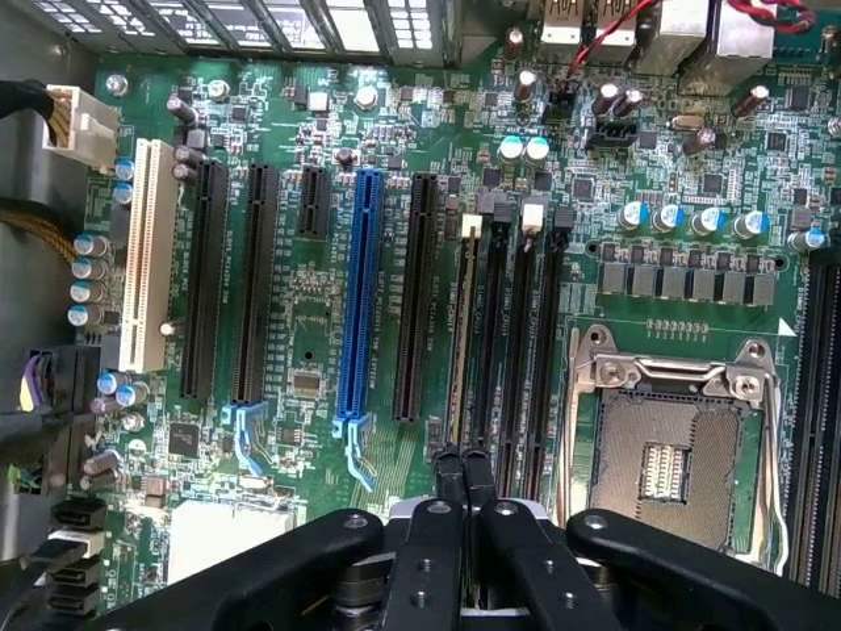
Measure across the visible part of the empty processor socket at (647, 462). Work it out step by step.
True size ≈ 4.9 cm
Edges: (595, 455), (732, 476)
Size in pixels = √((732 - 595)² + (476 - 455)²) = 139 px
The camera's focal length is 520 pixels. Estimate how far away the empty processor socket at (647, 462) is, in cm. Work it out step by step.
Depth = focal length × true size / size in pixels = 520 × 4.9 / 139 = 18.3 cm
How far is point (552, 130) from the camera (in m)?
0.190
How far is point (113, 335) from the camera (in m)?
0.201
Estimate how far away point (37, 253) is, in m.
0.191
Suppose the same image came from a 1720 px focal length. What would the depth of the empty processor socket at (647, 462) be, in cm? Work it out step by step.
Depth = focal length × true size / size in pixels = 1720 × 4.9 / 139 = 60.6 cm
